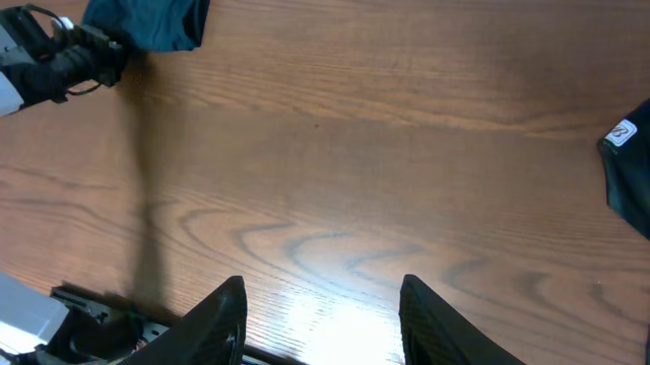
**Question:** If I'm looking through this camera, how far away is the small white label near (621,133) in cm? Digits only.
**Answer:** 41.7

**Question:** From the camera's point of view, is point (542,205) or point (157,48) farther away?
**Answer:** point (157,48)

**Question:** Is point (495,338) located more distant from the camera compared to point (67,287)? True or false?
**Answer:** False.

**Question:** Where along the depth axis is point (135,167), counting from the camera in cm? Digits only.
**Answer:** 63.4

**Question:** Range to point (334,226) in cm? Digits only.
**Answer:** 50.8

